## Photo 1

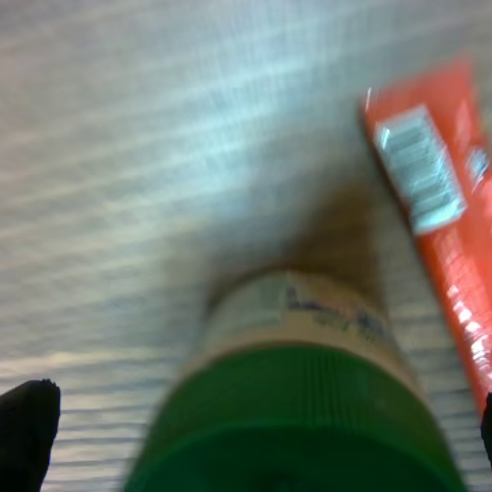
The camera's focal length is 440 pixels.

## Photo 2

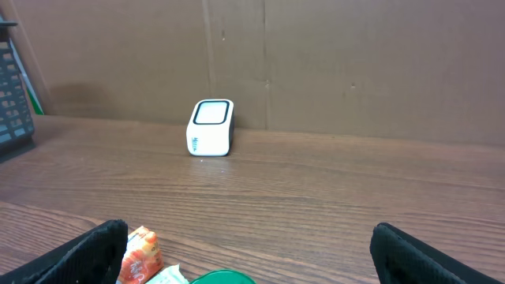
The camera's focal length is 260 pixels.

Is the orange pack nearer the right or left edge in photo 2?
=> left
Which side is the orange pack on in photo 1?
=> right
